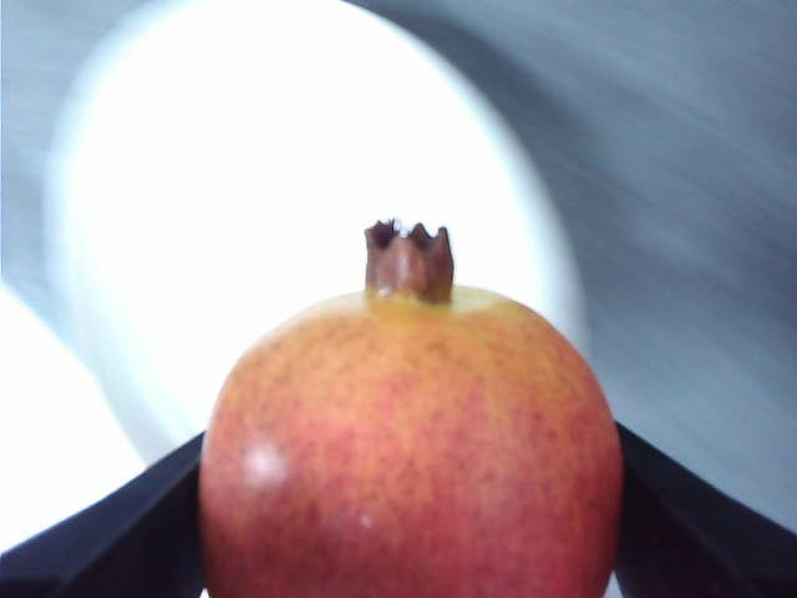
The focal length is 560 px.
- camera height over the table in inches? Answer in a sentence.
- It's 7.2 in up.
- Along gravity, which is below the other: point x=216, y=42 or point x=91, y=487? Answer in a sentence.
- Point x=91, y=487 is lower.
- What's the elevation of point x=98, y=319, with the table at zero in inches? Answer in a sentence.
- It's 0.9 in up.
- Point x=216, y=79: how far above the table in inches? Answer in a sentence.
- It's 0.6 in up.
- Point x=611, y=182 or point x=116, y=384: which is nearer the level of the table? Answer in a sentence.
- It's point x=611, y=182.
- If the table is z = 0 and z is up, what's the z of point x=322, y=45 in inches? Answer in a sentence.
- It's 0.8 in up.
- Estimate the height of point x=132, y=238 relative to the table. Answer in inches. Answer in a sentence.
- It's 0.6 in up.
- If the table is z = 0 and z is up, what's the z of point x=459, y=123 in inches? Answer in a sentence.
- Its height is 0.8 in.
